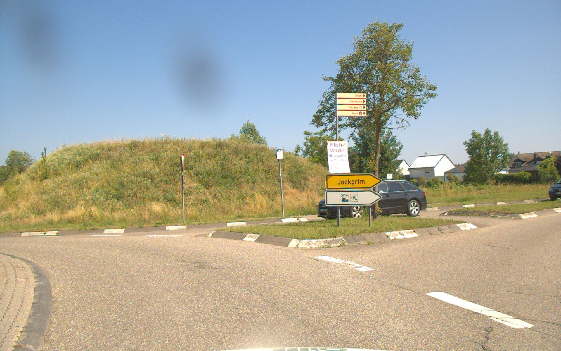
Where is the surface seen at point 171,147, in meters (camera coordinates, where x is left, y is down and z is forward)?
(7.35, -1.53, 30.45)

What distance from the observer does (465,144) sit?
156ft

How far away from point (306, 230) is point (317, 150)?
41531 millimetres

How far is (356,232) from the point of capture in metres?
11.0

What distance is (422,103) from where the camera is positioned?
1308cm

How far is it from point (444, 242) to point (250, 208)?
50.7 feet

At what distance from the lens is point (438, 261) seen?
27.2 ft

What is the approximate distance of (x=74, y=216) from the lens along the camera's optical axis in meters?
23.4

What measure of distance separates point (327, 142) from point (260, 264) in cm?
4430

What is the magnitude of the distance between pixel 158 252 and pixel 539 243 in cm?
818

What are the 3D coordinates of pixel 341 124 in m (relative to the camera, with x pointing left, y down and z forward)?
(-1.88, -1.53, 15.69)

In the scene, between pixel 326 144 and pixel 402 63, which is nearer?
pixel 402 63

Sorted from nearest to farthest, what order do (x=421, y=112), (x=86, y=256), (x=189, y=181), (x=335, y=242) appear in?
1. (x=86, y=256)
2. (x=335, y=242)
3. (x=421, y=112)
4. (x=189, y=181)

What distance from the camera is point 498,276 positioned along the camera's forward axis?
7.08 meters

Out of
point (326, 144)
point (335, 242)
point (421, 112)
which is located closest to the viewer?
point (335, 242)

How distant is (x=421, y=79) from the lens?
43.6 ft

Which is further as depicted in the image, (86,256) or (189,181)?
(189,181)

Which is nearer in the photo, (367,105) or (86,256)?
(86,256)

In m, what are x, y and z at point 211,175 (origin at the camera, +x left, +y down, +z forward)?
(4.37, 0.16, 28.12)

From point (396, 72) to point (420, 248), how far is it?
6.09 metres

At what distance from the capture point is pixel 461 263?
799cm

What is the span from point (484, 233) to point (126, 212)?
18.3 m

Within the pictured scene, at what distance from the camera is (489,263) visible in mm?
8096
